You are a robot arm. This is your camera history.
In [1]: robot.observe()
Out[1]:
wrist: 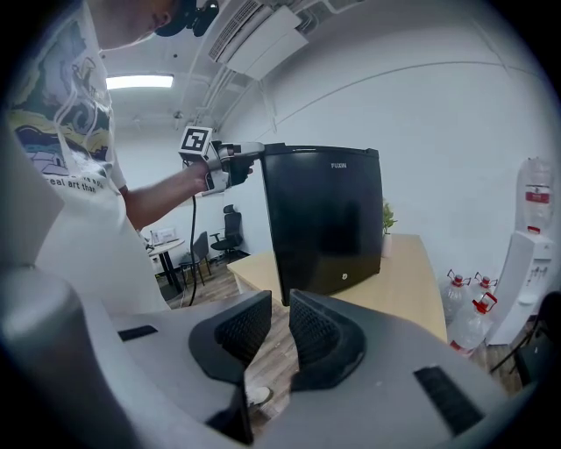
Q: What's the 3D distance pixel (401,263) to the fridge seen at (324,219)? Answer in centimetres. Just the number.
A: 50.2
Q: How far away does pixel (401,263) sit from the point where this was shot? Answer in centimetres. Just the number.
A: 48.6
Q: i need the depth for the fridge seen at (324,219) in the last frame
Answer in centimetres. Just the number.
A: 35.1
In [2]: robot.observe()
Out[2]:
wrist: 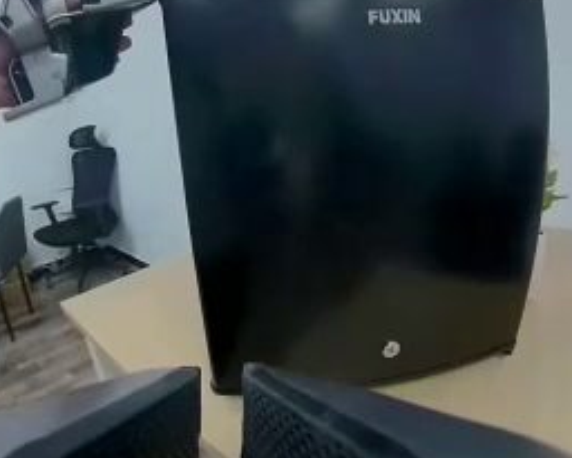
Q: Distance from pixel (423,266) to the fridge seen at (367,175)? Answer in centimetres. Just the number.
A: 12.9
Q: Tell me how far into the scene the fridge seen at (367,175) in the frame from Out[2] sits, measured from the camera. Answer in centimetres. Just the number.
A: 34.8
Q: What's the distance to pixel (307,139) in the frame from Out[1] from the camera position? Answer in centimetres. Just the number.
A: 125.4
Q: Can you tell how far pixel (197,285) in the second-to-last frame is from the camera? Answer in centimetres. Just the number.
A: 176.8
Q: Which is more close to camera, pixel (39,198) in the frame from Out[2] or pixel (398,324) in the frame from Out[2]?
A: pixel (398,324) in the frame from Out[2]
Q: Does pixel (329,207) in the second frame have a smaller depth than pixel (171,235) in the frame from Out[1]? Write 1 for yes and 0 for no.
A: 1
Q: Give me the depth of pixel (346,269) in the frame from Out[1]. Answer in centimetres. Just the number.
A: 40.0
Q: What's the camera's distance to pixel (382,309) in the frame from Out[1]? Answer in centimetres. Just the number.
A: 29.9
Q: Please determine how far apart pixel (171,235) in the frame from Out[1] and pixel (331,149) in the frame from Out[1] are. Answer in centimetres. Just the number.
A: 226.2
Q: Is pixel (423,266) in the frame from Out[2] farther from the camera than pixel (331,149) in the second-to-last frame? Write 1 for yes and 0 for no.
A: 1
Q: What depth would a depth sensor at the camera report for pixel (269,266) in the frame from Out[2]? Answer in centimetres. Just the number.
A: 36.8
